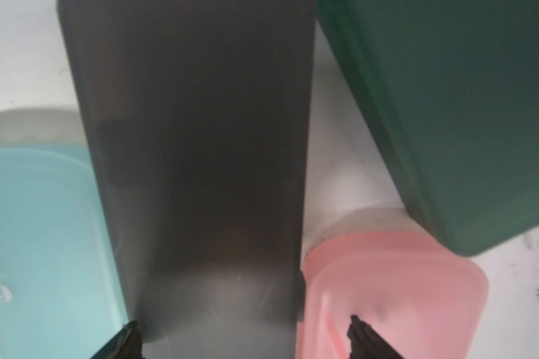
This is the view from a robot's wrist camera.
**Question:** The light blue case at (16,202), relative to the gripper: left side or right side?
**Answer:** left

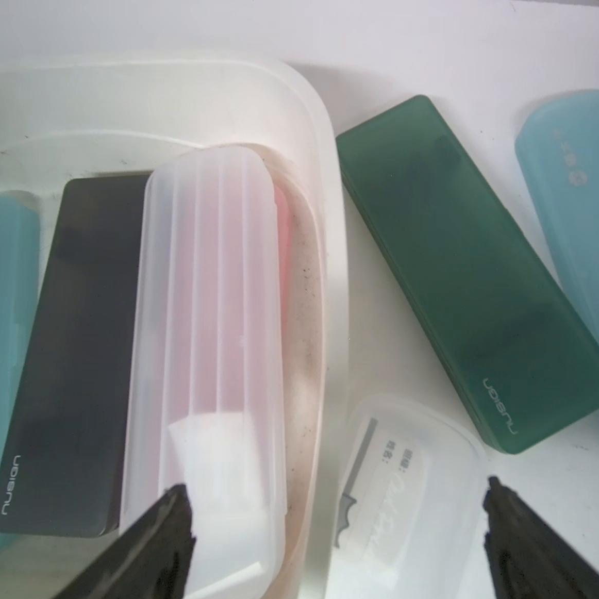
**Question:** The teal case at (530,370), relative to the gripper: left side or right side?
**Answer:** right

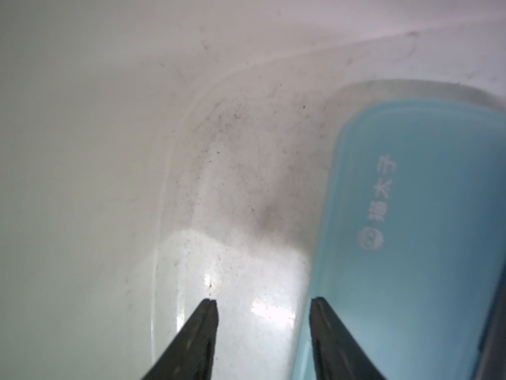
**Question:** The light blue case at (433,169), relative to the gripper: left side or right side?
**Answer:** right

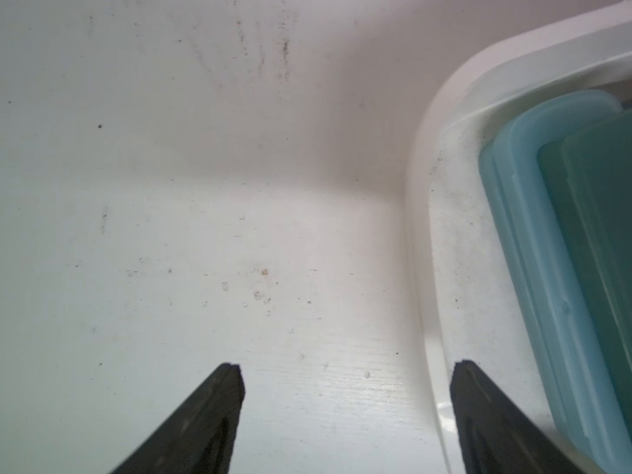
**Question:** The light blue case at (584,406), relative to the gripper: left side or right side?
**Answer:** right

